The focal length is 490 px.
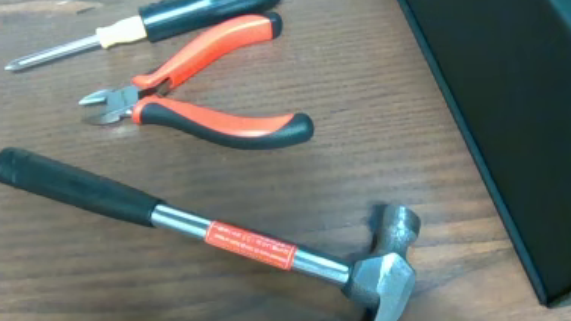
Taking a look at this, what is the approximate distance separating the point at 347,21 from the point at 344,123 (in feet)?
0.217

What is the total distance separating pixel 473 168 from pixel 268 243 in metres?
0.096

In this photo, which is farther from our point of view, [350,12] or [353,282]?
[350,12]

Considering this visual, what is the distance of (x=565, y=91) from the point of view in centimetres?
16.6

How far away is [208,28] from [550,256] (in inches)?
7.45

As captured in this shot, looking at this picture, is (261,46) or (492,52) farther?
(261,46)

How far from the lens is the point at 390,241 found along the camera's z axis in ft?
0.605

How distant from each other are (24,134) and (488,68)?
8.20 inches

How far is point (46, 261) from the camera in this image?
193mm

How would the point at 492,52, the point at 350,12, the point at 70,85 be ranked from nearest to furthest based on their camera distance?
the point at 492,52
the point at 70,85
the point at 350,12

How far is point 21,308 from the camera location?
0.182 meters

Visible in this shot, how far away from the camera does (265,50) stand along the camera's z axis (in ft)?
0.835

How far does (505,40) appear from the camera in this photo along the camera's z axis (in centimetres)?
18.9

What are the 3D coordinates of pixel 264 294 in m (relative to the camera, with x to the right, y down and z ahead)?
(-0.008, 0.051, 0.185)

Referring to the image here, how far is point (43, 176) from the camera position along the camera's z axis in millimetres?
203

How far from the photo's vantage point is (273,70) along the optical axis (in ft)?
0.812

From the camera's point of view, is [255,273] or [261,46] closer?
[255,273]

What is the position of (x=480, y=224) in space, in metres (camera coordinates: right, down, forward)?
(0.078, 0.026, 0.201)

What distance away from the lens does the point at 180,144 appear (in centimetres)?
22.3

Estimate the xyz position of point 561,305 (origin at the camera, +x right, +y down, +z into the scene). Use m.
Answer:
(0.099, 0.053, 0.182)

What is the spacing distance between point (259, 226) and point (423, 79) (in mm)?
109

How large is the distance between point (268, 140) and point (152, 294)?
0.080 meters

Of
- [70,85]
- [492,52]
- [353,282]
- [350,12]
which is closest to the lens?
[353,282]
